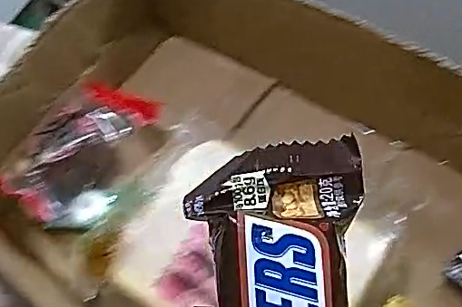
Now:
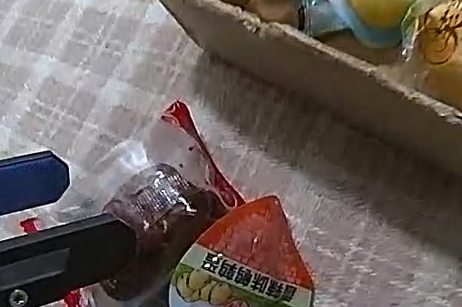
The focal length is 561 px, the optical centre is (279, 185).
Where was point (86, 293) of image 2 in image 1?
out of view
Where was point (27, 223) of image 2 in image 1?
out of view
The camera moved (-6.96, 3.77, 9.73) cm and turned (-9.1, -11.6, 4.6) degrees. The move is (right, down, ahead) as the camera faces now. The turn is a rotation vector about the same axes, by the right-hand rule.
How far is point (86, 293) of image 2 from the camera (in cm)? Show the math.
Match in image 1: out of view, so can't triangulate
Depth by eye ≈ 18.4 cm
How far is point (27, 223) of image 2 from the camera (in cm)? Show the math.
Match in image 1: out of view, so can't triangulate
Depth by eye ≈ 21.3 cm
